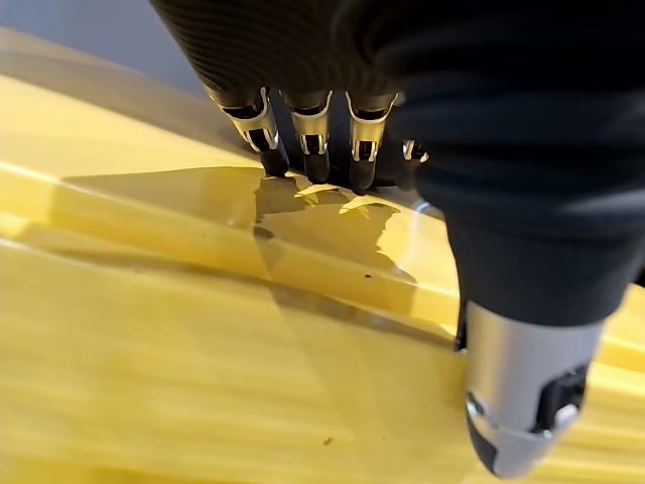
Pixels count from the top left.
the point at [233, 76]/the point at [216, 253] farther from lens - The point at [233, 76]
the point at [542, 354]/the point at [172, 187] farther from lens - The point at [172, 187]
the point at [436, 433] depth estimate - 7 cm
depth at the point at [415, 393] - 7 cm
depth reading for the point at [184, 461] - 6 cm
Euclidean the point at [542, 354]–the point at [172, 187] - 9 cm
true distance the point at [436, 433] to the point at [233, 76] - 10 cm
